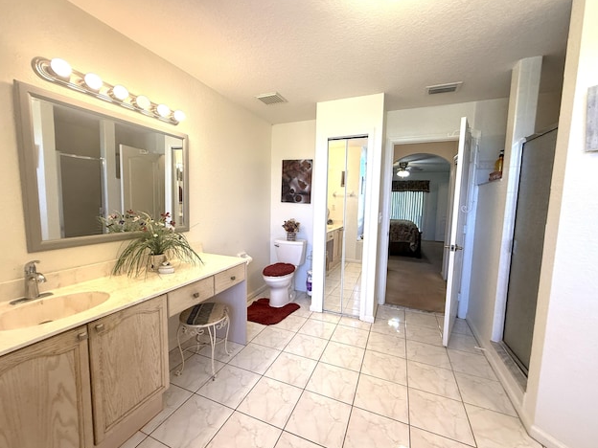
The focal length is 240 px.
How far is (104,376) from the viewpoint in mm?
1133

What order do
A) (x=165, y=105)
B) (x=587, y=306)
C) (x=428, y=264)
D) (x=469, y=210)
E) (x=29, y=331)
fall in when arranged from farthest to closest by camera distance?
(x=428, y=264) > (x=469, y=210) > (x=165, y=105) > (x=587, y=306) > (x=29, y=331)

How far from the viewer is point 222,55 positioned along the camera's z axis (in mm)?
1824

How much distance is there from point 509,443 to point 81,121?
3.06 metres

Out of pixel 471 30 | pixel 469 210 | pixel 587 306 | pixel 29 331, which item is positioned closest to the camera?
pixel 29 331

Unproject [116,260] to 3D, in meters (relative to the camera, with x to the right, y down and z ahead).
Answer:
(-1.25, 0.25, 1.65)

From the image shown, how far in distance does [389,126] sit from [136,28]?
2.52m

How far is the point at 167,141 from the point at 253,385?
1.98 meters

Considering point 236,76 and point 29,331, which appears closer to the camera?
point 29,331

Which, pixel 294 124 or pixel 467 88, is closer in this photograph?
pixel 467 88

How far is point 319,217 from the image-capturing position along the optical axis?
2.77m

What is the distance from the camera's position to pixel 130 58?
167cm

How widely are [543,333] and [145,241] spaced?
8.04ft

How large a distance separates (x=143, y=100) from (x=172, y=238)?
99 cm

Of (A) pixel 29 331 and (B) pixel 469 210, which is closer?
(A) pixel 29 331

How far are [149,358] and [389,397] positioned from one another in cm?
153

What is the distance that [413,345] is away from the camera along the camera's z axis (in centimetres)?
225

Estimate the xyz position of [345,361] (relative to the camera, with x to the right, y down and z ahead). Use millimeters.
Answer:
(380, 1134, 2007)

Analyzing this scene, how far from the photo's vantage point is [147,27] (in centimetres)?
155

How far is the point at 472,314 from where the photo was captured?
2.62 meters

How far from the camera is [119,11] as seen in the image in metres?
1.42

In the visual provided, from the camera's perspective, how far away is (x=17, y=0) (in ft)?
3.87

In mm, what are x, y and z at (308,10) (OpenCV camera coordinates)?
(50, -1223, 1396)
